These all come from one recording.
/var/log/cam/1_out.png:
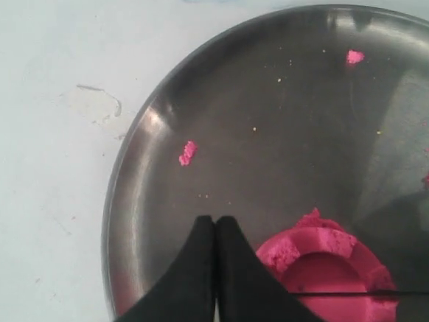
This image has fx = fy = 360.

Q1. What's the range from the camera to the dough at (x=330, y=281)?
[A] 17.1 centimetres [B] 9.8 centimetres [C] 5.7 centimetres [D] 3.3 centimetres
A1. A

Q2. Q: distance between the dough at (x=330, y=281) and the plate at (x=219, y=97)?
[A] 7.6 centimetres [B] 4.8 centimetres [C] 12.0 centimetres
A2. C

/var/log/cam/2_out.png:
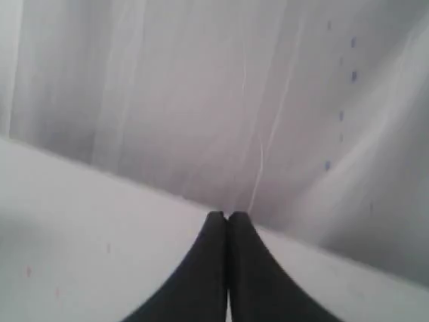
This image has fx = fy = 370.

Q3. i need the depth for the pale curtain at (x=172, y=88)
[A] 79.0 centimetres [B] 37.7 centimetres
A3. A

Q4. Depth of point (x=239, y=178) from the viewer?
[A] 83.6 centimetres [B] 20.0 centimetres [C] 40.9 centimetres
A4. A

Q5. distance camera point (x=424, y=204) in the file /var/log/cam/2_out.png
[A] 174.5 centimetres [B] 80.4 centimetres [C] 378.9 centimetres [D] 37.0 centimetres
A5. B

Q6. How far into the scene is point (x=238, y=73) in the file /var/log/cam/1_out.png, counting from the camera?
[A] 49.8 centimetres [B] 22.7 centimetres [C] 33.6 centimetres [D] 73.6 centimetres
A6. B

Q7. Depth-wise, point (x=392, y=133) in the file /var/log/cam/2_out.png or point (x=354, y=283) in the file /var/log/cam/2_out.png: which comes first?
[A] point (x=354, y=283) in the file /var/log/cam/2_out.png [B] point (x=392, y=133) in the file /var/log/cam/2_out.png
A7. A

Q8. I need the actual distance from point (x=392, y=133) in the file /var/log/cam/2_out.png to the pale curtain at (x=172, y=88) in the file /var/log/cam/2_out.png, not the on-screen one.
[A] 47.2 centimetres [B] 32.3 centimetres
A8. A

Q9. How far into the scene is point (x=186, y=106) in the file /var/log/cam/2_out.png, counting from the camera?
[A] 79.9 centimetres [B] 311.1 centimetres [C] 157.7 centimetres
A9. A

